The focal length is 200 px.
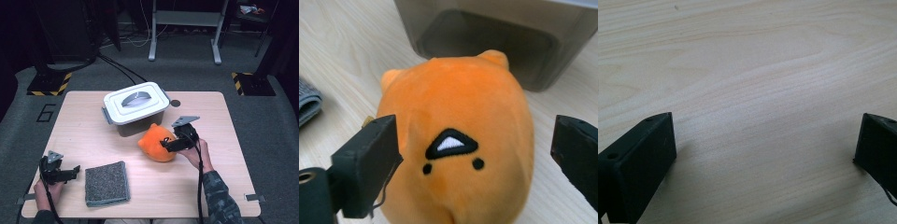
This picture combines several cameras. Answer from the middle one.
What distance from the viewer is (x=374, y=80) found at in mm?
264

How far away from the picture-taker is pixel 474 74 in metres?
0.12

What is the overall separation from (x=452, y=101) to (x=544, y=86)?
0.510ft

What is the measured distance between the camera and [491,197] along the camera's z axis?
11.2 centimetres

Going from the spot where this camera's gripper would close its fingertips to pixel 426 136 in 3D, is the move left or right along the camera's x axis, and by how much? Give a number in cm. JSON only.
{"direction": "left", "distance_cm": 2.5}

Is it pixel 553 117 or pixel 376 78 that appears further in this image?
pixel 376 78

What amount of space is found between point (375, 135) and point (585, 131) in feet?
0.27

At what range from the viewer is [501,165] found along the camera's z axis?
4.57 inches

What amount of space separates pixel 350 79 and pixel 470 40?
0.530ft

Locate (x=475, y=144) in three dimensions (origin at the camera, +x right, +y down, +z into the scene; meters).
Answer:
(0.013, 0.016, 0.097)

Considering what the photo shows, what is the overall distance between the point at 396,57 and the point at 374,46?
43mm

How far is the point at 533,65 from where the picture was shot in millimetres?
206

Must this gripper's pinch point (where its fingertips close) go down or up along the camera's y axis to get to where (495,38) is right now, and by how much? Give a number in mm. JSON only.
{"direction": "up", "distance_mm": 81}

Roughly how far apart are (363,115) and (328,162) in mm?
60

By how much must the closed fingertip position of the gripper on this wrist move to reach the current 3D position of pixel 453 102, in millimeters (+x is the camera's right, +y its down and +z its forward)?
(-11, -14, 4)

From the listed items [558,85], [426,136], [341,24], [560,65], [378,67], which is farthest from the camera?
[341,24]

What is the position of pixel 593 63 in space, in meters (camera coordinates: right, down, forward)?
(0.196, -0.065, 0.263)

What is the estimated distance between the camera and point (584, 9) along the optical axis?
0.14m

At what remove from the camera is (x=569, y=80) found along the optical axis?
250 millimetres

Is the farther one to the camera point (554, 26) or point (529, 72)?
point (529, 72)

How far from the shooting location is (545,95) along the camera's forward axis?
239 mm

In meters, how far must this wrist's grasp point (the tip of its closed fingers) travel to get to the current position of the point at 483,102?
0.02

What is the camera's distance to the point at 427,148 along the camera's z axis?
10.1cm

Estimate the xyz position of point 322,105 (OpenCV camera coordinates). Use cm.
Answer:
(-14.9, -0.7, 24.6)

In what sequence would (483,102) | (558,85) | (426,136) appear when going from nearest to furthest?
(426,136) < (483,102) < (558,85)

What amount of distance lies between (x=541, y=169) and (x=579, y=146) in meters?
0.13

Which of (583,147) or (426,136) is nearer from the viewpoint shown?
(583,147)
